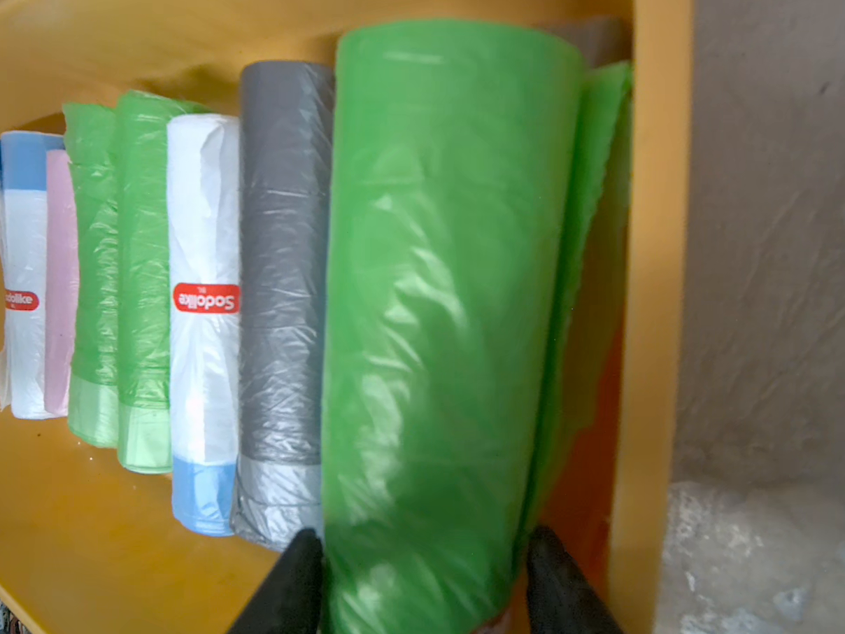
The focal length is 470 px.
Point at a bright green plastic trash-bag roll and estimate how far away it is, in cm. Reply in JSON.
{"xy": [457, 96], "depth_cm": 7.7}
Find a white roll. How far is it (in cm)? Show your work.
Location: (201, 137)
Edges: (203, 114), (203, 533)
Apparent span = 533 - 114 = 419 px
Actual span ≈ 14.7 cm
Depth = focal length · actual span / apparent span = 470 · 14.7 / 419 = 16.5 cm
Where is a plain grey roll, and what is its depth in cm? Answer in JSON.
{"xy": [285, 91], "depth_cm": 14.9}
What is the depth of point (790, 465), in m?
0.125
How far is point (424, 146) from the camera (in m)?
0.078
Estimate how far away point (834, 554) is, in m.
0.121
